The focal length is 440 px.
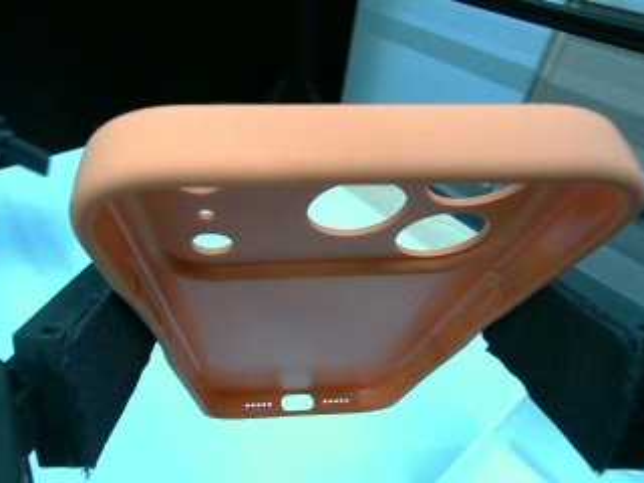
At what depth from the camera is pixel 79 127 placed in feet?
3.901

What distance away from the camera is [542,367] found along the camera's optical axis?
3.36 inches

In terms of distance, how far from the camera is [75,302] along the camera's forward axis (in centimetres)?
6.8

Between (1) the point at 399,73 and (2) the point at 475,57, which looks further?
(1) the point at 399,73

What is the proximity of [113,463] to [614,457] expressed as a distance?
0.313 meters

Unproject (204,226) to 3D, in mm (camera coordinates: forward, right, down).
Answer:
(65, -18, -2)

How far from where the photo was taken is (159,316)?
8.2 cm

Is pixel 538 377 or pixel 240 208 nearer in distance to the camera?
pixel 240 208

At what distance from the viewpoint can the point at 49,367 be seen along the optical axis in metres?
0.061

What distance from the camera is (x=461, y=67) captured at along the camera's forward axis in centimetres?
144.6

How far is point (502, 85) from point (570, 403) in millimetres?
1488

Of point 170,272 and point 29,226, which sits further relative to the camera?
point 29,226

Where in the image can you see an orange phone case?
(359, 262)

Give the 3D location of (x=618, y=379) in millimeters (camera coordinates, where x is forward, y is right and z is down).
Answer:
(70, 44, 21)

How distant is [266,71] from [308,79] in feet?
0.597

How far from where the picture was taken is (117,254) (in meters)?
0.060

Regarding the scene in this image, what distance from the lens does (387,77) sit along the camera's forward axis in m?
1.648
